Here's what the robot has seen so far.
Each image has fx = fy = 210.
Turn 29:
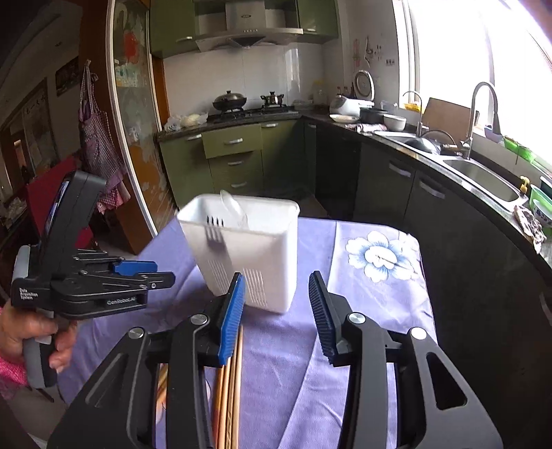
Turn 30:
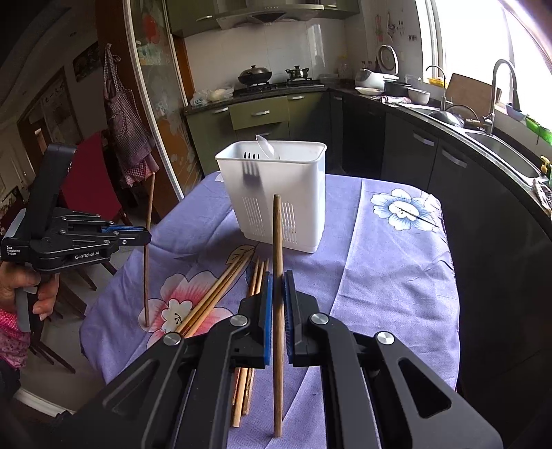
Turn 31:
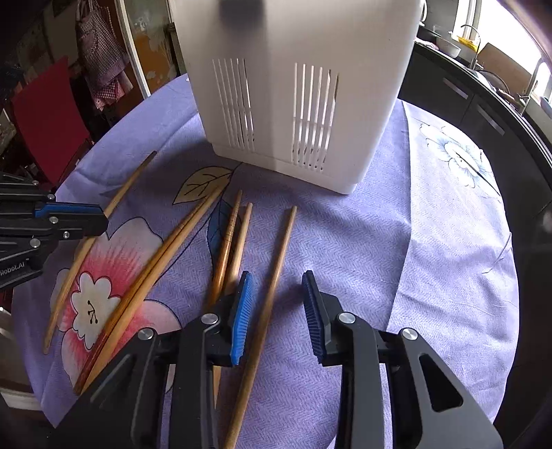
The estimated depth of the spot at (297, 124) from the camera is 5 in.
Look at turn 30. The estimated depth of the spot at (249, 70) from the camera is 60 in.
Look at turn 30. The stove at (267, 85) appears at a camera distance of 66 in.
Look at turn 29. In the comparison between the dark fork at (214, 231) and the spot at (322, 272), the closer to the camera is the dark fork at (214, 231).
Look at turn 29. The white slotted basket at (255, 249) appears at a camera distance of 9 in.
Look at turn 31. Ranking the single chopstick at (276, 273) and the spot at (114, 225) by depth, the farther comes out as the spot at (114, 225).
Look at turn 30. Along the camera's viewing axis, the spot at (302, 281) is 12 in out.
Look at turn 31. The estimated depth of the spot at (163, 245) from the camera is 6 in.
